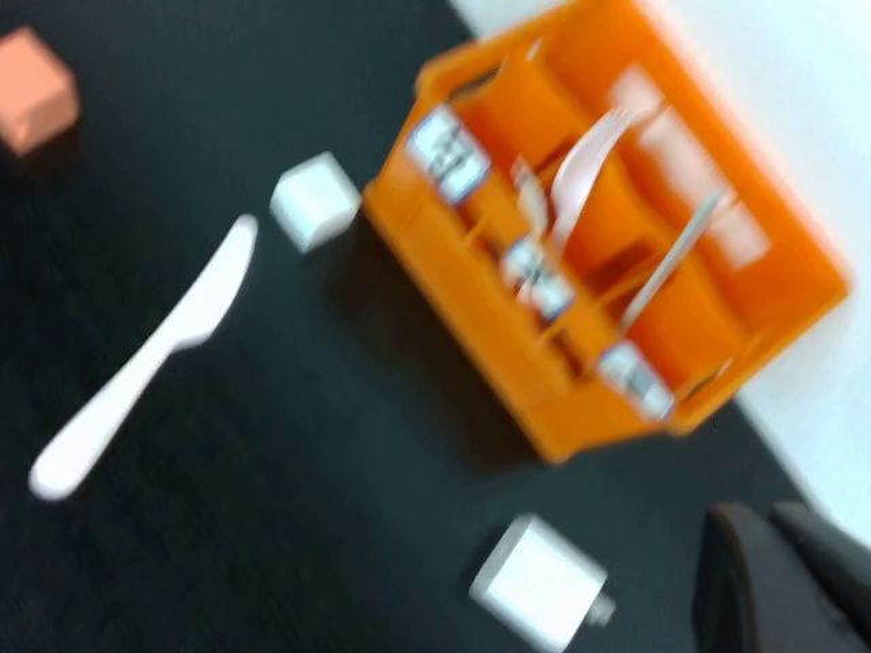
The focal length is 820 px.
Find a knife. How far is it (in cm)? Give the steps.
Location: (150, 361)
Edge pixels: (38, 497), (256, 238)
Span in the image = sqrt((256 - 38)^2 + (497 - 238)^2) = 339 px
Actual span: about 17.1 cm
Distance from the camera = focal length * actual span / span in the image = 820 * 17.1 / 339 = 41.4 cm
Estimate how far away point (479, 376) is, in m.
0.48
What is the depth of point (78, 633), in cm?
38.1
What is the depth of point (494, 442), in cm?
47.2
